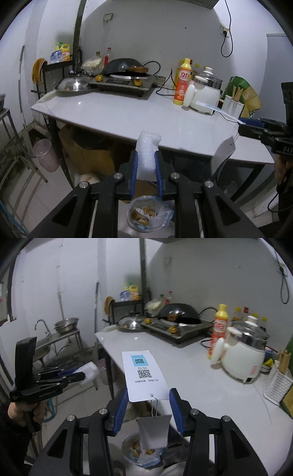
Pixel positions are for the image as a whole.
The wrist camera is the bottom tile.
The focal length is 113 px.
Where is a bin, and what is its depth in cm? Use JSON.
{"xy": [139, 450], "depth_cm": 54.3}
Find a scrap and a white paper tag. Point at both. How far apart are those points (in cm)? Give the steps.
Scrap: pixel (89, 372), depth ≈ 22.5 cm
White paper tag: pixel (144, 375), depth ≈ 14.0 cm
Gap across the image ≈ 12.7 cm
Depth gap = 22.5 − 14.0 = 8.5 cm
Straight-line distance = √(gap across the image² + depth gap²) = √(12.7² + 8.5²) = 15.3 cm
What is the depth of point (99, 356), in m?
1.626
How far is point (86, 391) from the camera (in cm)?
121.6
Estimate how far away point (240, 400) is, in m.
0.240
